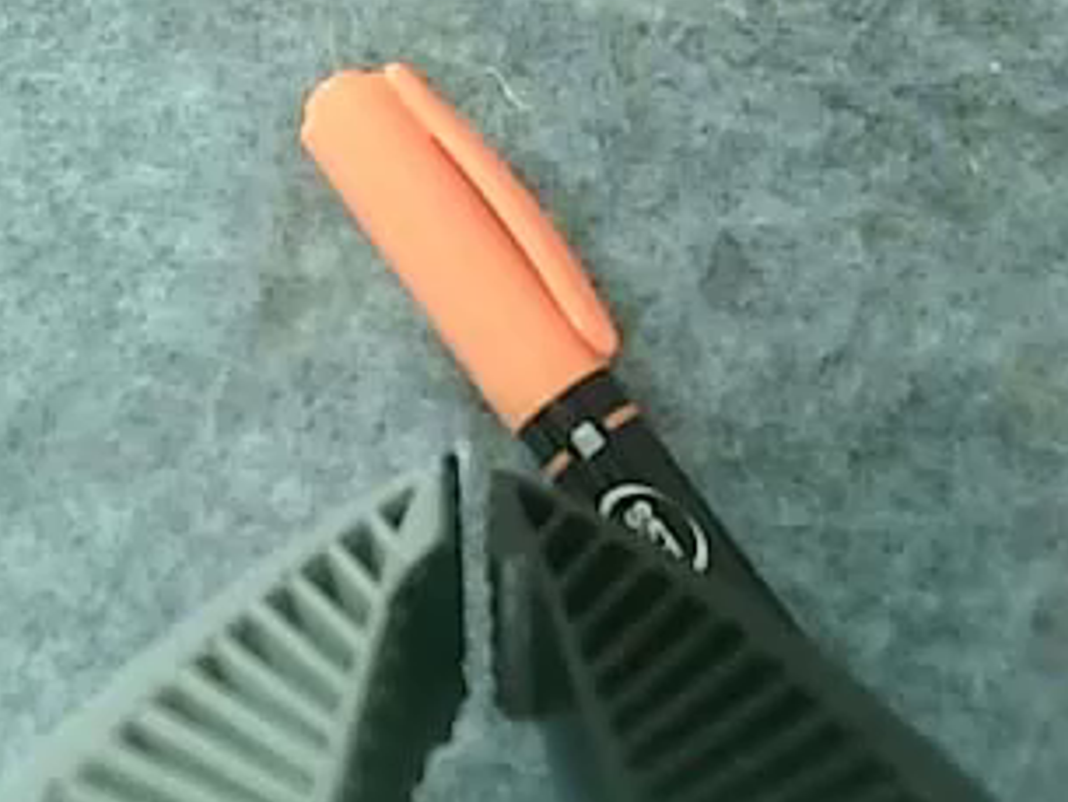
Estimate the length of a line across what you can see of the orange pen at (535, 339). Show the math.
Actual size ≈ 1.4 cm
Edge pixels: (477, 382), (596, 295)
Size in pixels = √((596 - 477)² + (382 - 295)²) = 147 px
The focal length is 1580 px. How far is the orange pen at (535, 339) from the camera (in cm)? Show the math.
Depth = focal length · actual size / size in pixels = 1580 · 1.4 / 147 = 15.0 cm
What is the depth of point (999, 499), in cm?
16.1
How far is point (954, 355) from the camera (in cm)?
16.6
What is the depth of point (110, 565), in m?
0.153
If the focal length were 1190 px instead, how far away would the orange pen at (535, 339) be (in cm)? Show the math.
Depth = focal length · actual size / size in pixels = 1190 · 1.4 / 147 = 11.3 cm
